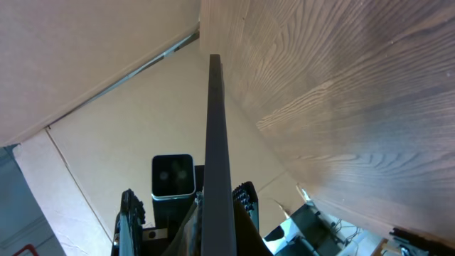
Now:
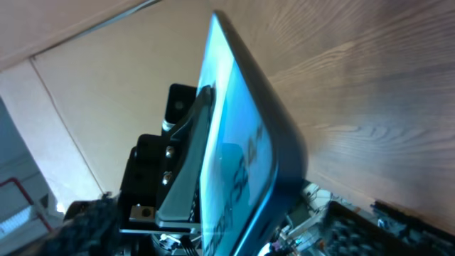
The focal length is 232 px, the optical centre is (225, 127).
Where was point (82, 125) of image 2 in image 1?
[95, 184]
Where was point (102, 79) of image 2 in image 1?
[110, 138]
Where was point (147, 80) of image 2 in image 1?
[153, 133]
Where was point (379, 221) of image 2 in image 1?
[402, 250]
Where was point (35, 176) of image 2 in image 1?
[49, 240]
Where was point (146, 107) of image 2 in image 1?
hidden
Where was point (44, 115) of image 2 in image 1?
[59, 179]
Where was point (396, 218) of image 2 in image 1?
[417, 245]
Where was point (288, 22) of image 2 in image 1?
[273, 68]
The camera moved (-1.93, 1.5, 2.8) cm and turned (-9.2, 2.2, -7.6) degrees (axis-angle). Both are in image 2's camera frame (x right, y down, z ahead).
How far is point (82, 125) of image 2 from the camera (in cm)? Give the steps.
In image 1: (95, 184)
Lens distortion: small
Corrected for the turn = (95, 184) rotated by (9.2, -2.2, 7.6) degrees = (82, 128)
Shift in y = 128 - 125 = 3 px, too small to triangulate
Depth ≈ 83.5 cm
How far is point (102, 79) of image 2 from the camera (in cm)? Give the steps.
In image 1: (110, 138)
Lens distortion: small
Corrected for the turn = (110, 138) rotated by (9.2, -2.2, 7.6) degrees = (99, 84)
Shift in y = 84 - 79 = 5 px, too small to triangulate
Depth ≈ 84.4 cm
